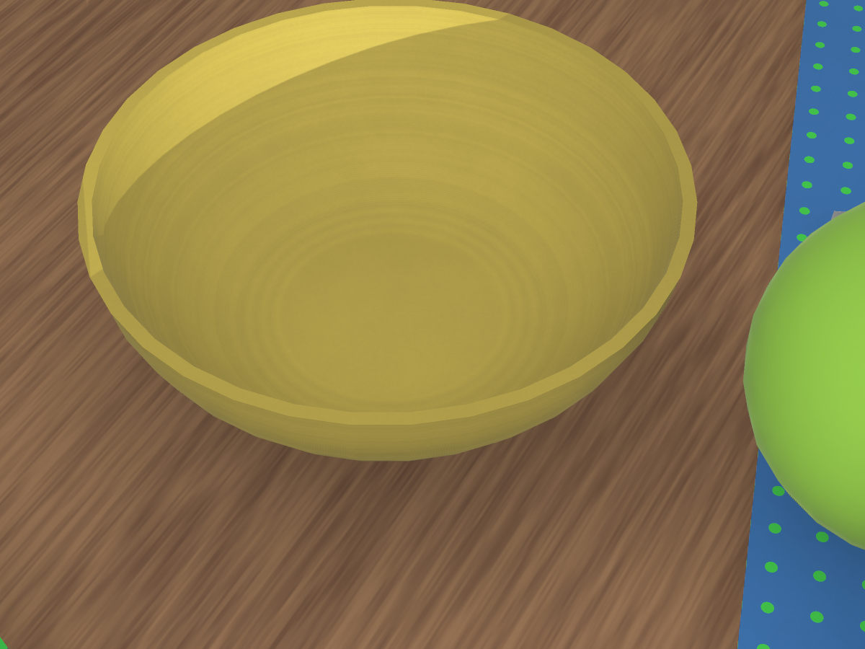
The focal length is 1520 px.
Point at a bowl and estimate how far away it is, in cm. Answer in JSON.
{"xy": [387, 225], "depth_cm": 37.5}
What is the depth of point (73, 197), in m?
0.388
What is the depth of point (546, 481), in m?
0.328
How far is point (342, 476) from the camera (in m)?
0.329
